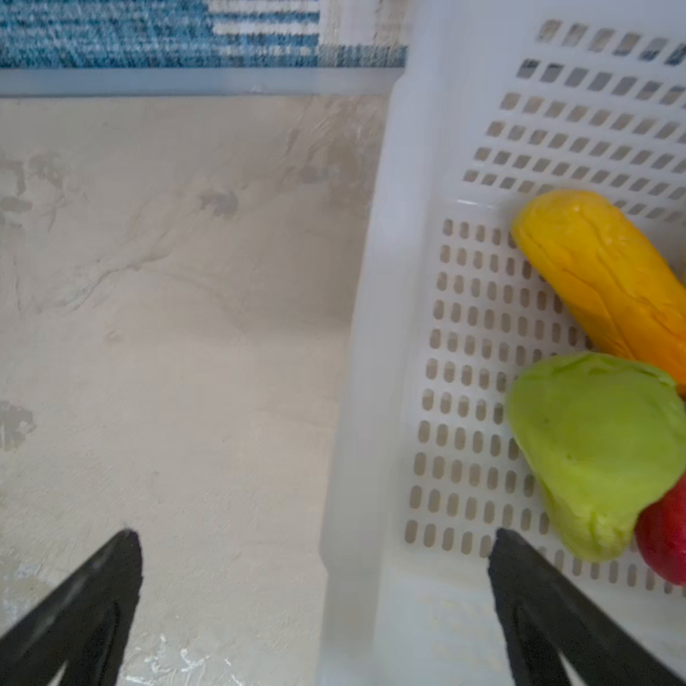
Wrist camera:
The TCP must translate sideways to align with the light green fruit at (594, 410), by 11cm to the right.
